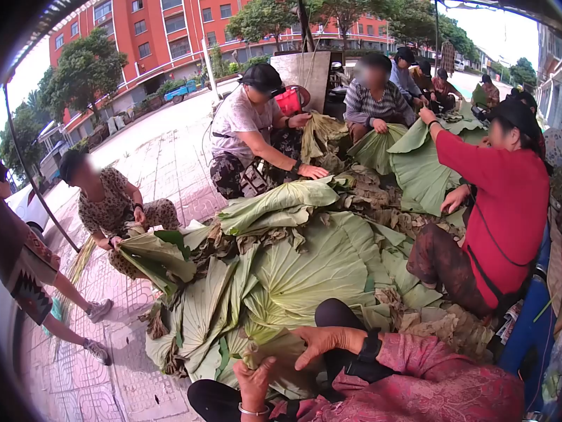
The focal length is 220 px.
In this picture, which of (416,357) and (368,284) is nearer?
(416,357)

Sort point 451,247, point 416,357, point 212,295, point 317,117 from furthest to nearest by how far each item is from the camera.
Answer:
point 317,117 > point 212,295 > point 451,247 > point 416,357

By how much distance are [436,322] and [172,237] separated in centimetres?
92.8

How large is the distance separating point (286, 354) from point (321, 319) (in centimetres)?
20.5

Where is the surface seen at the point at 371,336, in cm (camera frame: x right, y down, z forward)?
(16.5, 23.8, 33.1)

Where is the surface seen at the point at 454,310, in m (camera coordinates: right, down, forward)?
(0.589, 0.344, 0.504)

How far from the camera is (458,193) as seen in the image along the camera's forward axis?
0.653 m

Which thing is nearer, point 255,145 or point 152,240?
point 152,240

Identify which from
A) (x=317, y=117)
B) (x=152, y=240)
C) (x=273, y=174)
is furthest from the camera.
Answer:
(x=273, y=174)

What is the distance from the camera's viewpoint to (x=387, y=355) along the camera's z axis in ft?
0.967

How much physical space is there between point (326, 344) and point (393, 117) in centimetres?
159.8

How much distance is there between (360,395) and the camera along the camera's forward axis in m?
0.239

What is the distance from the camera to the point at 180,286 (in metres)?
1.033

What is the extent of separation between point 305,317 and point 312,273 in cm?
18.1

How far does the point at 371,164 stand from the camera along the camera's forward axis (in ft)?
4.686

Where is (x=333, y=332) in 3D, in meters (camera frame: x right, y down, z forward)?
(0.092, 0.225, 0.345)

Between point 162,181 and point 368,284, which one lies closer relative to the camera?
point 368,284

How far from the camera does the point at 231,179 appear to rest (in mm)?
1109

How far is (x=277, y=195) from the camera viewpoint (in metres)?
0.848

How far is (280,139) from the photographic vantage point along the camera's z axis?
1.318 meters

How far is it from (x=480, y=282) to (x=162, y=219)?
1530mm

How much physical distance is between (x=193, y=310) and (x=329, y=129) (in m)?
1.122

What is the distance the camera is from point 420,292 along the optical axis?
71.6 centimetres
